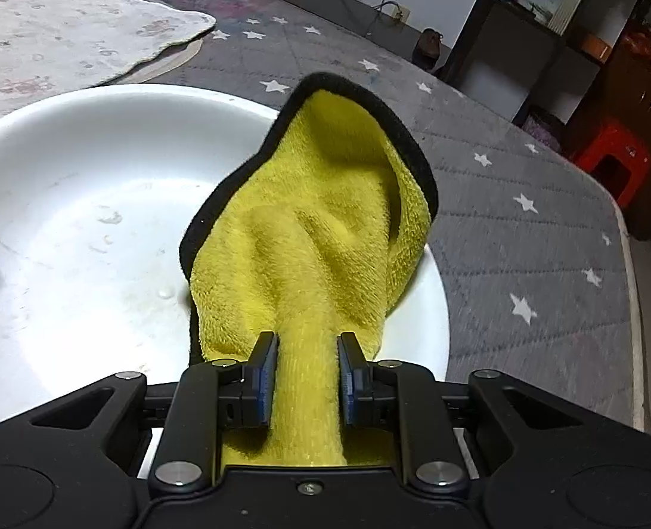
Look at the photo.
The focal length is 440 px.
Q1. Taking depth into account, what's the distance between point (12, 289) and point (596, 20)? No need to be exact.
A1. 87 inches

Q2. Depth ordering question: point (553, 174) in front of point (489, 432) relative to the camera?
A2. No

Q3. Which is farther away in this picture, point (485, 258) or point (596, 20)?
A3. Point (596, 20)

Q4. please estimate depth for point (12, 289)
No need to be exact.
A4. 6 inches

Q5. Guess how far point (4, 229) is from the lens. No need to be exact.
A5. 6 inches

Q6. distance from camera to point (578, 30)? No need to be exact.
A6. 58 inches

